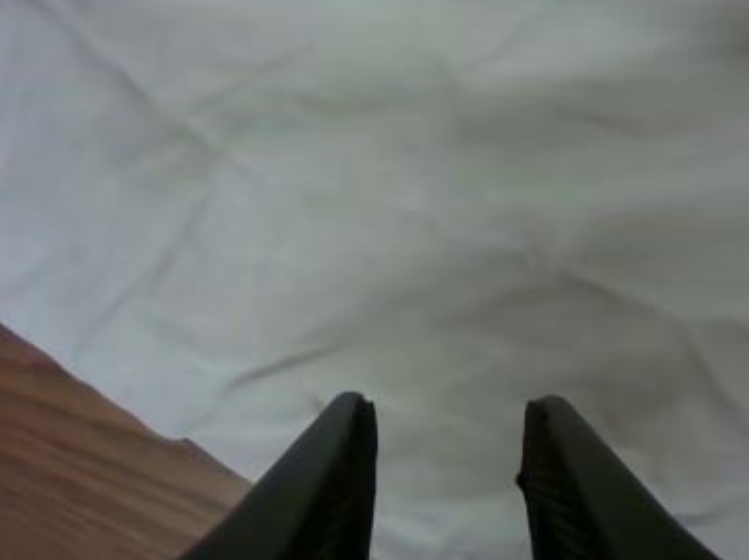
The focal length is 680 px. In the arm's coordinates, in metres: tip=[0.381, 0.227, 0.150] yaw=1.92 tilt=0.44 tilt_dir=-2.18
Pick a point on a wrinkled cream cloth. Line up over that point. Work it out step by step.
Wrinkled cream cloth: pixel (475, 122)
Going straight down, the gripper lands at: (561, 247)
Offset right in the picture ≈ -0.033 m
Offset up in the picture ≈ 0.045 m
Picture right, in the arm's axes = (cos(yaw), sin(yaw)) = (cos(1.92), sin(1.92)) = (-0.342, 0.940)
Picture up, in the arm's axes = (-sin(yaw), cos(yaw)) = (-0.940, -0.342)
Move = offset right * picture right + offset up * picture up = -0.033 * (-0.342, 0.940) + 0.045 * (-0.940, -0.342) = (-0.031, -0.046) m
Target = tip + move = (0.381, 0.227) + (-0.031, -0.046) = (0.350, 0.181) m
Length of the move = sqrt((-0.031)^2 + (-0.046)^2) = 0.055 m
Lined up before the move (within 0.02 m)? 0.055 >= 0.02, so no
